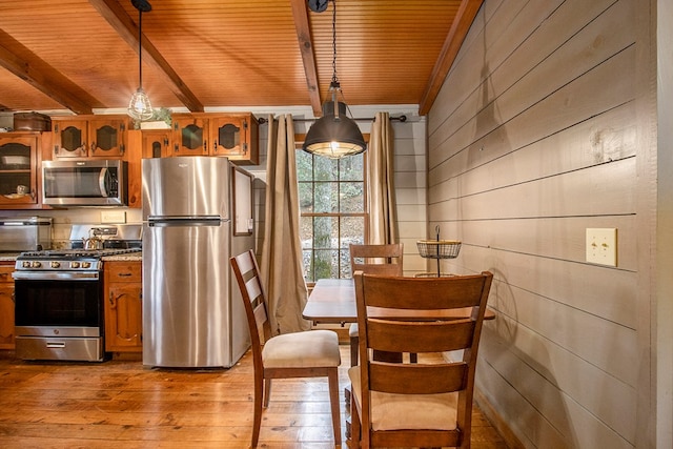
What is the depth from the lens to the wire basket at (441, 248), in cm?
219.4
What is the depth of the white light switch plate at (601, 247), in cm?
114.6
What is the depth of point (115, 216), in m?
3.617
